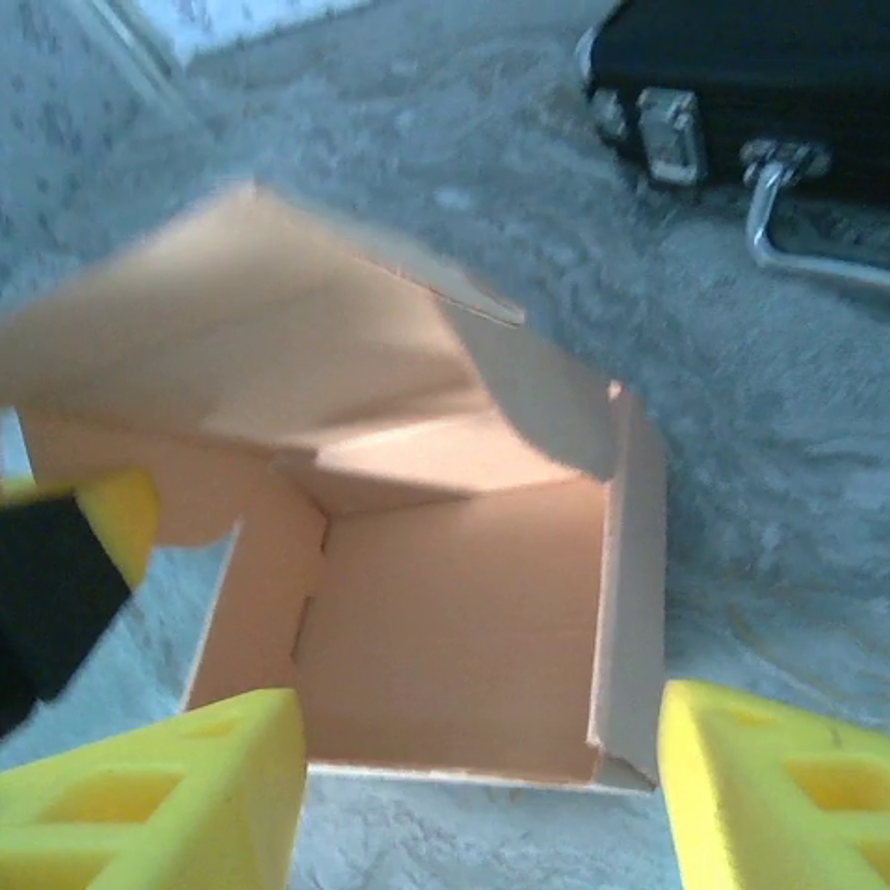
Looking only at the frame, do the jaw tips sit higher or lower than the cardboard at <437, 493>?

In the frame, the jaw tips appear lower than the cardboard at <437, 493>.

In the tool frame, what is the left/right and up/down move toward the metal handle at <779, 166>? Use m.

You'd move 0.114 m right and 0.052 m up.

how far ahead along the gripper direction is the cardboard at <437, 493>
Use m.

0.173 m forward.

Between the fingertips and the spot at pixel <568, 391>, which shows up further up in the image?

The spot at pixel <568, 391> is further up in the image.

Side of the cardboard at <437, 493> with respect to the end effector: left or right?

Left, as far as I can tell.

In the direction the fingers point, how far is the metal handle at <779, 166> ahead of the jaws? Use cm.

21.9 cm forward.

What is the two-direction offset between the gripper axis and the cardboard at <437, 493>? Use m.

Shift 0.014 m left and 0.062 m down.

